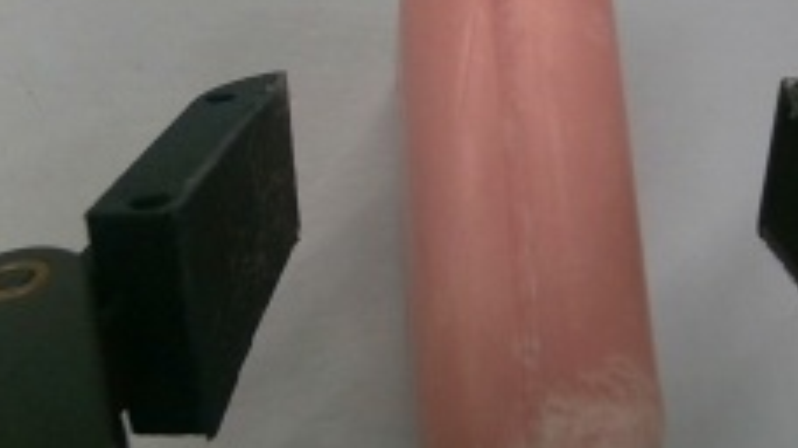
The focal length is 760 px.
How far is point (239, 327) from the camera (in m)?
0.087
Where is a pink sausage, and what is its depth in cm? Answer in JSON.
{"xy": [530, 330], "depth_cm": 8.9}
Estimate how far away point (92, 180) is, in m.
0.141
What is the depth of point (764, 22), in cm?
16.2
